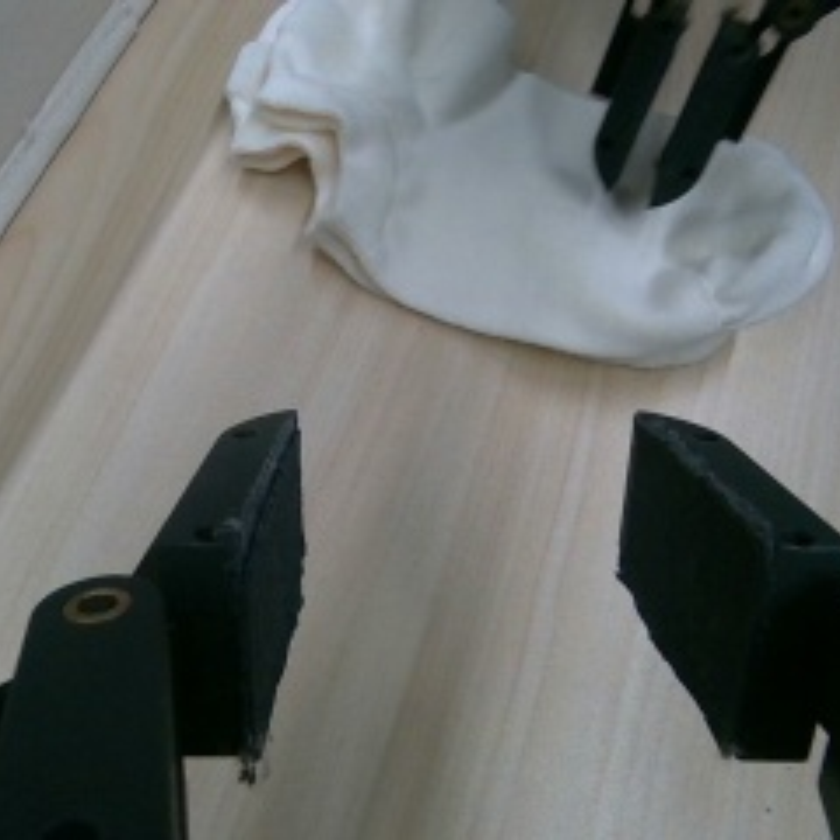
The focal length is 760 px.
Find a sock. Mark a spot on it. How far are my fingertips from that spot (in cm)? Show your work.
Where the fingertips would meet: pixel (463, 471), depth ≈ 11.4 cm
Sock: pixel (533, 211), depth ≈ 21.0 cm
Forward = object depth - fingertip depth = 21.0 - 11.4 = 9.6 cm
Right of the fingertips ≈ 2.8 cm
Down from the fingertips ≈ -6.5 cm
Total distance = √(forward² + right² + down²) = √(9.6² + 2.8² + (-6.5)²) = 11.9 cm
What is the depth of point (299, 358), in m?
0.192
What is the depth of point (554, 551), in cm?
17.8
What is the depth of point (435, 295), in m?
0.200
